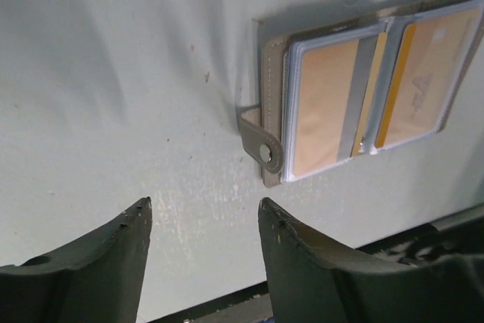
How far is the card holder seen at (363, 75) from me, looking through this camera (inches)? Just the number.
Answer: 6.9
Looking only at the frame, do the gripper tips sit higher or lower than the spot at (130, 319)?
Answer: higher
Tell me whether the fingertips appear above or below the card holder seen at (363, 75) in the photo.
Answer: below
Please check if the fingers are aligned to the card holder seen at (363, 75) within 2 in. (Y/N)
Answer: N
